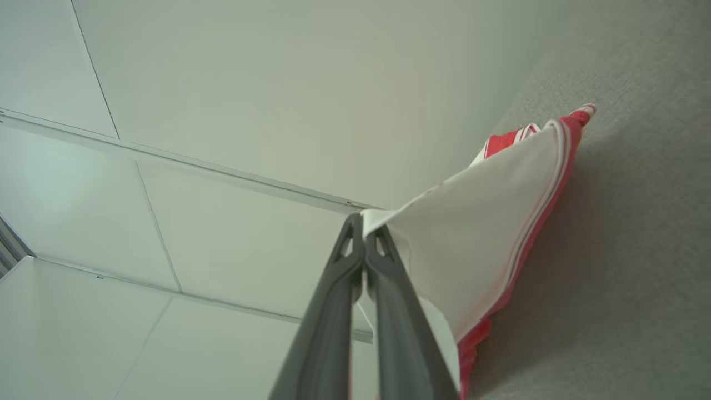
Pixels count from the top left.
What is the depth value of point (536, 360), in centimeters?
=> 20.8 cm.
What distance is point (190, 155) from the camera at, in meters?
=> About 0.737 m.
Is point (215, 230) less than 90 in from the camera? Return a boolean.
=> true
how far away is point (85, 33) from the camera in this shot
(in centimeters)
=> That's 53.8 cm.
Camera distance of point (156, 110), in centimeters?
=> Approximately 65.1 cm.
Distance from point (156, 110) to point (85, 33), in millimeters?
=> Roughly 191 mm.
